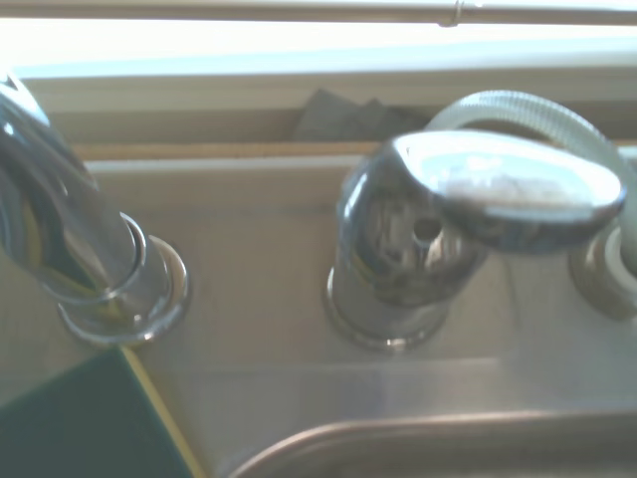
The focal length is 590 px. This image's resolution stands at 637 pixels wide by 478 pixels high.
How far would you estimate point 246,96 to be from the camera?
303 millimetres

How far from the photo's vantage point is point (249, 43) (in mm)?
281

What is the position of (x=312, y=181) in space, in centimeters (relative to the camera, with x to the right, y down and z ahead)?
(-0.6, -2.3, 22.2)

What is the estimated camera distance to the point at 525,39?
28.5cm

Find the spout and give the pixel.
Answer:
[119, 289]

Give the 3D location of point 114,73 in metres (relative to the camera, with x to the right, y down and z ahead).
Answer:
(-0.102, -0.082, 0.290)

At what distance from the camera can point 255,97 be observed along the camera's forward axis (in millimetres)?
304

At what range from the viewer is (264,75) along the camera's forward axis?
0.294 metres

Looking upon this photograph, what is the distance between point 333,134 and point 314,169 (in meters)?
0.105

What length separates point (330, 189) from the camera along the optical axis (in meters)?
0.222

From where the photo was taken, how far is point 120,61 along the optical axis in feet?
0.937

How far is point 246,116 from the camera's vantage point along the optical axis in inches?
12.36

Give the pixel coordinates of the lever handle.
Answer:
(468, 199)
